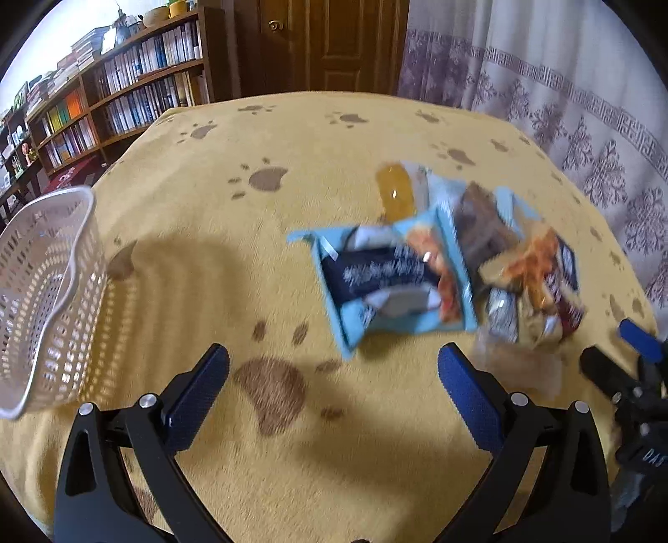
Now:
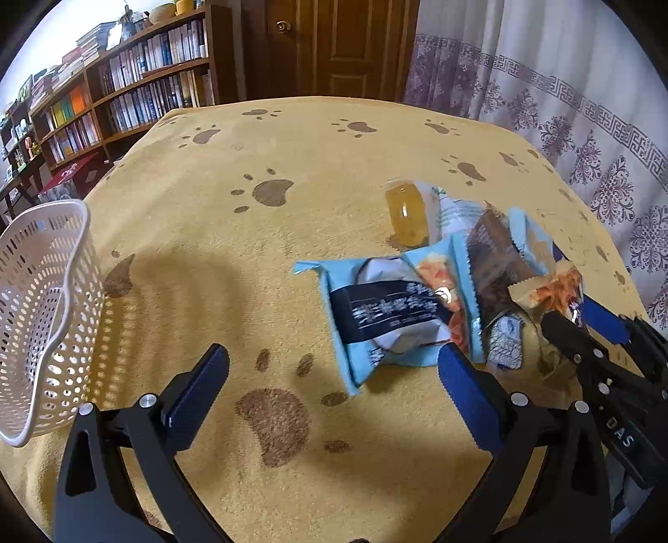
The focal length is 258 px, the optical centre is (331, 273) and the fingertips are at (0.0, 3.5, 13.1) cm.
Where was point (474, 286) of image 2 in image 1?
[462, 254]
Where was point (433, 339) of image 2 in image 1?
[424, 305]
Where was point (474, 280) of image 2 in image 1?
[461, 248]
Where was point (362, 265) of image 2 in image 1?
[351, 232]
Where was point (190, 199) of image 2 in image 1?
[188, 188]
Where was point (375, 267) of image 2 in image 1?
[364, 233]
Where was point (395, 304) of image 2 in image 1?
[384, 267]
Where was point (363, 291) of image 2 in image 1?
[353, 256]
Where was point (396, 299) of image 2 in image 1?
[385, 261]
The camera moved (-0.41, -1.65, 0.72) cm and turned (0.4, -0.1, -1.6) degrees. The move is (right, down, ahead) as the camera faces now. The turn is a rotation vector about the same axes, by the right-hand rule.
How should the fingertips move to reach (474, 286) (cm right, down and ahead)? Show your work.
In image 1: (462, 254)
Lens distortion: too large to triangulate
Depth by eye ≈ 14.2 cm
Right of the camera ≈ 8.9 cm
Down from the camera ≈ 0.8 cm
From the fingertips = (right, down, depth) - fingertips = (8.9, 0.8, 14.2) - (0.0, 3.5, 13.1) = (8.9, -2.7, 1.1) cm
Would closing now pinch that exact spot? no
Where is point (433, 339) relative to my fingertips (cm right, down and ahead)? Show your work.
In image 1: (424, 305)
Lens distortion: too large to triangulate
Depth by eye ≈ 13.3 cm
Right of the camera ≈ 5.7 cm
Down from the camera ≈ 3.7 cm
From the fingertips = (right, down, depth) - fingertips = (5.7, 3.7, 13.3) - (0.0, 3.5, 13.1) = (5.7, 0.2, 0.2) cm
Would closing now pinch that exact spot? no
